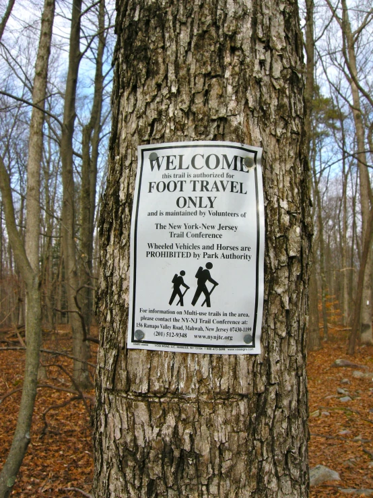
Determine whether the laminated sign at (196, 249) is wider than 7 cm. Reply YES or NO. YES.
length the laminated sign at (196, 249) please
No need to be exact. Around 28 cm, longest side.
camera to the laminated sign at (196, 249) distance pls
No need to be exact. Roughly 77 cm.
